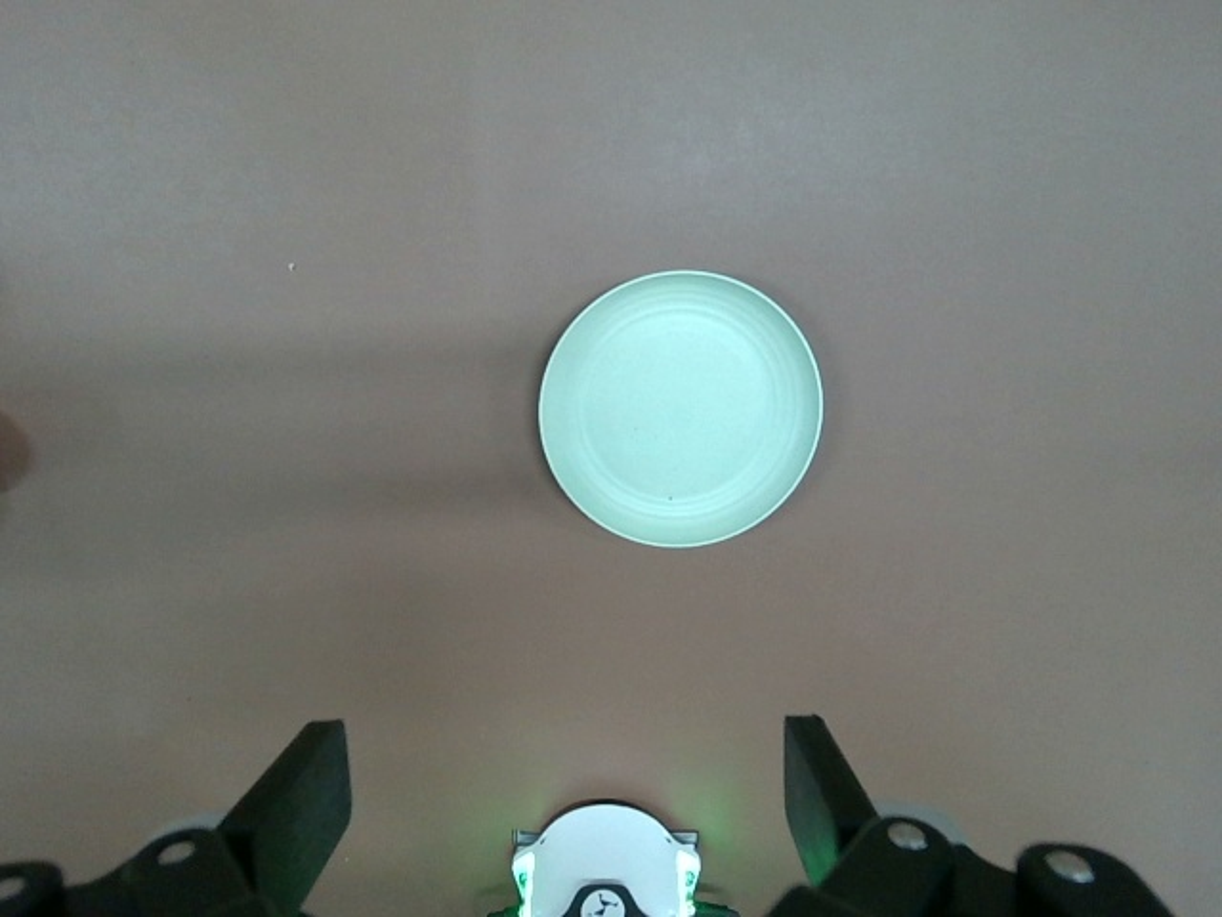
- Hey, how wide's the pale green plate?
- 22.6 cm
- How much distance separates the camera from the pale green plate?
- 60.3 cm
